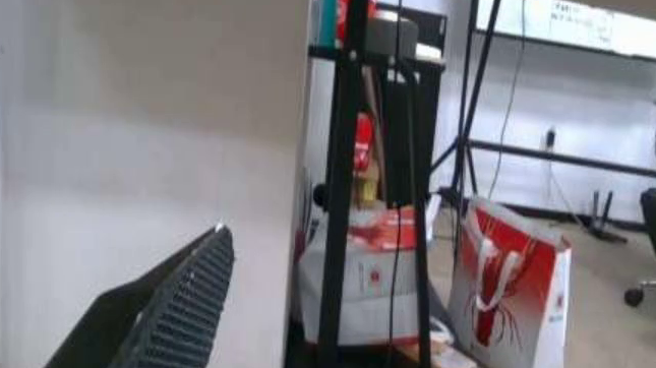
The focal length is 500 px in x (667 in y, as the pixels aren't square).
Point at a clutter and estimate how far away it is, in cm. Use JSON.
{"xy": [510, 296], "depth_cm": 123.3}
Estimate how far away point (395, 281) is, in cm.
102.2
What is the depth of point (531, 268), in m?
1.195
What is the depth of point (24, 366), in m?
0.782
